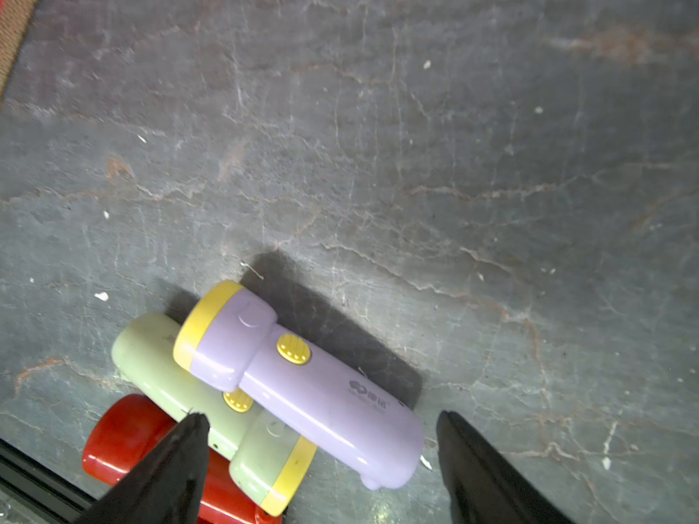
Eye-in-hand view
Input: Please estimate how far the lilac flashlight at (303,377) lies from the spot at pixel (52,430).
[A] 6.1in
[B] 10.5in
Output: [B] 10.5in
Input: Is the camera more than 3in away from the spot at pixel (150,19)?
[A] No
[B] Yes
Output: [B] Yes
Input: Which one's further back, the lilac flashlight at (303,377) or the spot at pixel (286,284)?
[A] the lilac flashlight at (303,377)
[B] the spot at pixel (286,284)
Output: [B] the spot at pixel (286,284)
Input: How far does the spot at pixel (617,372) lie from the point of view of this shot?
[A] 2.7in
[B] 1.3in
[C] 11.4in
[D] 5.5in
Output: [D] 5.5in
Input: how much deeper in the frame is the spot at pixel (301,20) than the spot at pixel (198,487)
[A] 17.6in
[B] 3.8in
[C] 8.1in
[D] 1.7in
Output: [D] 1.7in
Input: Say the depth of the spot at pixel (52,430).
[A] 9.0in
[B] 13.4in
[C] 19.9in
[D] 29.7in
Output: [A] 9.0in
